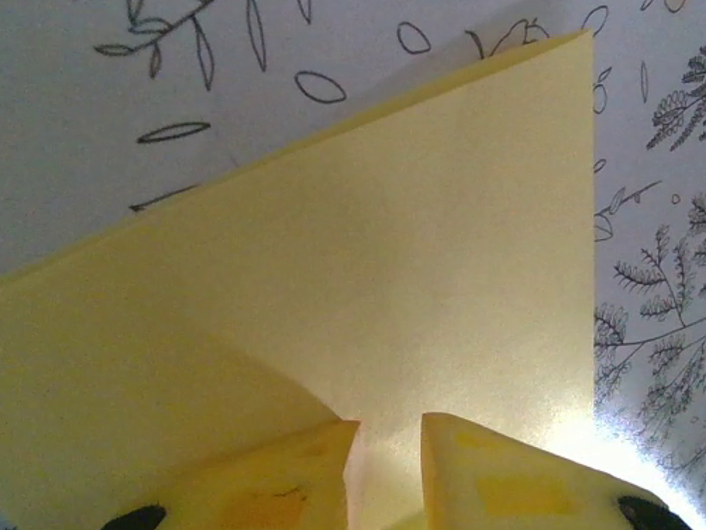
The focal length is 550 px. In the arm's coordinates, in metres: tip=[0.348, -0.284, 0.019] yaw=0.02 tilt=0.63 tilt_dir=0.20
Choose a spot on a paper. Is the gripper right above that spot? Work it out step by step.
Paper: at (390, 256)
Where the gripper would land: (385, 437)
Gap right in the image ≈ 0.000 m
Gap up in the image ≈ 0.034 m
Image right, in the arm's axes = (cos(yaw), sin(yaw)) = (cos(0.02), sin(0.02)) = (1.000, 0.020)
Image up, in the arm's axes = (-sin(yaw), cos(yaw)) = (-0.020, 1.000)
Move = gap right · image right + gap up · image up = 0.000 · (1.000, 0.020) + 0.034 · (-0.020, 1.000) = (-0.001, 0.034) m
New position = tip + move = (0.348, -0.284) + (-0.001, 0.034) = (0.347, -0.250) m
Distance to move = √((-0.001)² + 0.034²) = 0.034 m
Lined up (within 0.02 m)? 0.034 ≥ 0.02, so no
